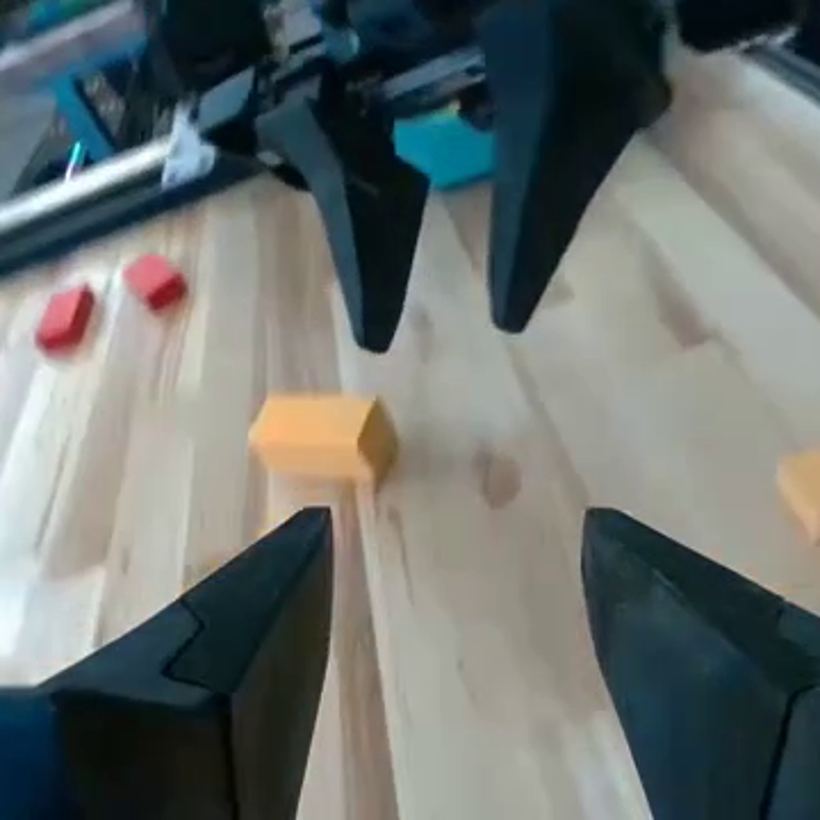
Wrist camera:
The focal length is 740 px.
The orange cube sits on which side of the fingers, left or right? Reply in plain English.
For alignment with the orange cube, the direction of travel is left.
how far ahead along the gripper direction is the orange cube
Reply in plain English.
In the gripper's forward direction, the gap from the tips to the orange cube measures 212 mm.
